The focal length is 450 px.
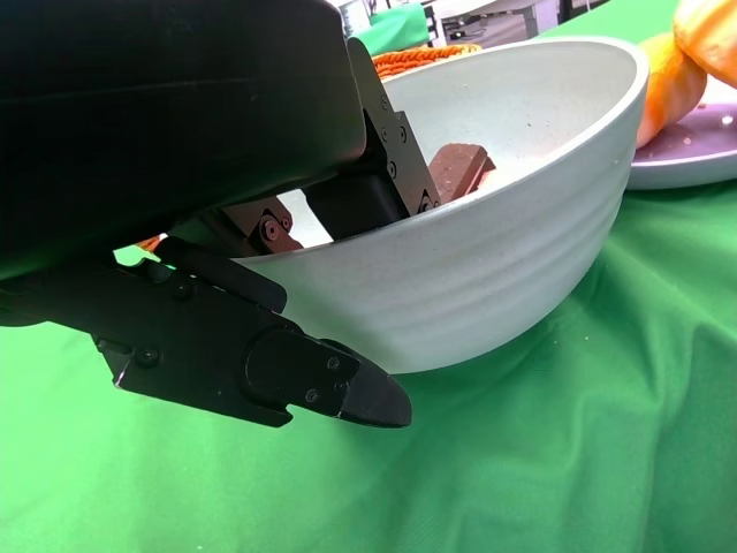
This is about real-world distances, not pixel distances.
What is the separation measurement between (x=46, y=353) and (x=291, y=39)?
381mm

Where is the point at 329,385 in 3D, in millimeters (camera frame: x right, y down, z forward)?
(-12, 28, 116)

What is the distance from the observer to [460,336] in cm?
15.2

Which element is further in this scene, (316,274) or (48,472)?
(48,472)

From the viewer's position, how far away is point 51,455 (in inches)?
9.68

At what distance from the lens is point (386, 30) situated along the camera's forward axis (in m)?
0.901

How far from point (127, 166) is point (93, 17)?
2.0 cm

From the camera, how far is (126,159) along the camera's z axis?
65 mm

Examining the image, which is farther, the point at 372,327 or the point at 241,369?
the point at 372,327

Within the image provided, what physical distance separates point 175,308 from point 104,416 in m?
0.215

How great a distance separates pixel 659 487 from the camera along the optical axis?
14.4 cm

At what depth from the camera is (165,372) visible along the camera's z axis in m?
0.093

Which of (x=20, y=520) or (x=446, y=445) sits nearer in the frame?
(x=446, y=445)

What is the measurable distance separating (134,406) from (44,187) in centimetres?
23.5

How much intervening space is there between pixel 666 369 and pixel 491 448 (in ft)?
0.233

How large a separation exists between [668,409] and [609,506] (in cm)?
4.3

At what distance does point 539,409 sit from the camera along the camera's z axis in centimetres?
16.7

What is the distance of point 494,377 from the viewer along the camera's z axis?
0.186 metres

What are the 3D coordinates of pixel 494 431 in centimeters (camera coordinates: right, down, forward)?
(4.4, 5.7, 16.6)

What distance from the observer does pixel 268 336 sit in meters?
0.106

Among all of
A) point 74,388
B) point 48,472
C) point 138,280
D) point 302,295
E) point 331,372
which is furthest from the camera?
point 74,388

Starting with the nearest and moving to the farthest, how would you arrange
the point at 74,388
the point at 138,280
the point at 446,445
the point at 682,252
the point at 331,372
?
the point at 138,280 → the point at 331,372 → the point at 446,445 → the point at 682,252 → the point at 74,388

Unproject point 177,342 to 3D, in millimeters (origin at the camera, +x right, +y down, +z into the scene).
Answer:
(-42, 14, 94)
